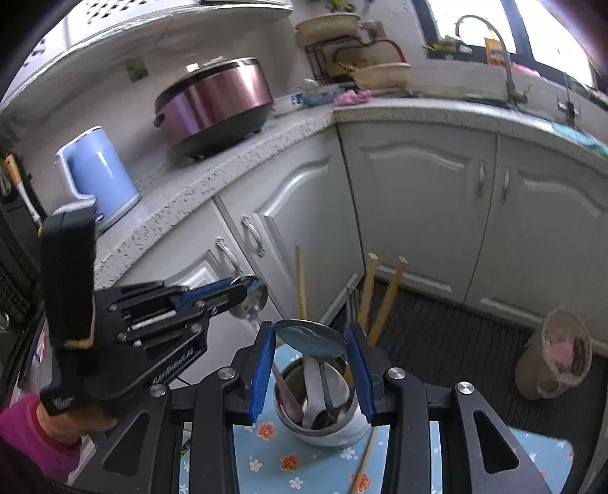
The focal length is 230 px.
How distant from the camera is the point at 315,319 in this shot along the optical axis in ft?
2.681

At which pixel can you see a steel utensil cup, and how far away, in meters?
[344, 428], 0.174 meters

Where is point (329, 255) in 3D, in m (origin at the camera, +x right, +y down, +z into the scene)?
(0.077, -0.046, 0.767)

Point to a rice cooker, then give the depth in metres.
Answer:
(217,103), 0.380 metres

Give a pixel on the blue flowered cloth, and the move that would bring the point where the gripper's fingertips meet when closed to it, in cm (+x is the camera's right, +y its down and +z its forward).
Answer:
(266, 460), offset (-5.7, 23.5, 11.9)

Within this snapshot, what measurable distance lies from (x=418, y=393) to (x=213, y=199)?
428mm

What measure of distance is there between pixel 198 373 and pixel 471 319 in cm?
98.0

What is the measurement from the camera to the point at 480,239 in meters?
0.557

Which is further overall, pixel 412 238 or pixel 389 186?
pixel 412 238

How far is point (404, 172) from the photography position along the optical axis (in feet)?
1.926

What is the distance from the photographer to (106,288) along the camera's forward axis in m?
0.143

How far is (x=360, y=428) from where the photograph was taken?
206 millimetres

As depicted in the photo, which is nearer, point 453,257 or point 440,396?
point 440,396

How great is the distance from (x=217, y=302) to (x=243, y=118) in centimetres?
44.7

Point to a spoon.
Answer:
[312, 340]

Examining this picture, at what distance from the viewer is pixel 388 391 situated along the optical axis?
0.072m

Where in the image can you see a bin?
(555, 353)

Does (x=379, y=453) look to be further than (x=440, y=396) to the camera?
Yes

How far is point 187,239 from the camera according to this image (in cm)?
37.9

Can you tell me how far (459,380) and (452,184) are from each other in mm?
656

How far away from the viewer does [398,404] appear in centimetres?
6.4

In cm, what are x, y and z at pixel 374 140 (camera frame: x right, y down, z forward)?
(19.2, -36.5, 56.9)
